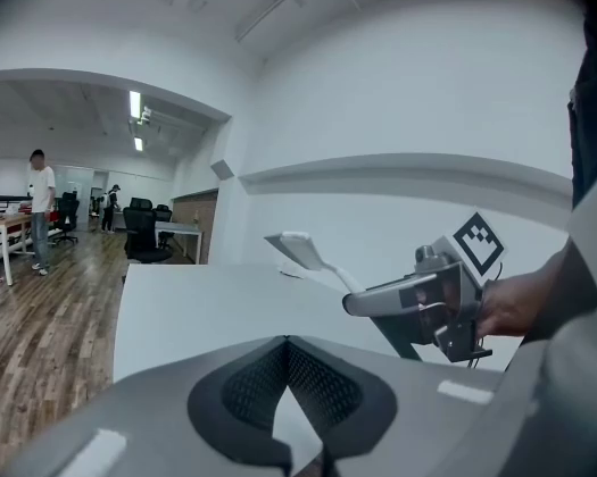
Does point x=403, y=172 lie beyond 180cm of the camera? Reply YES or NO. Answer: NO
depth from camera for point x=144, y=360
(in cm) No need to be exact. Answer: Its depth is about 22cm.
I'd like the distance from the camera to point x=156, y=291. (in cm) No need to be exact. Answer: Around 50cm.
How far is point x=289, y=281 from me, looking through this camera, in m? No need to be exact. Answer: Maybe 1.01m.
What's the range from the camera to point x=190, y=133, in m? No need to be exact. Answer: Depth: 3.61m.
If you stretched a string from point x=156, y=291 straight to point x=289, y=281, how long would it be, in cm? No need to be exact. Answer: About 70cm, straight-line.
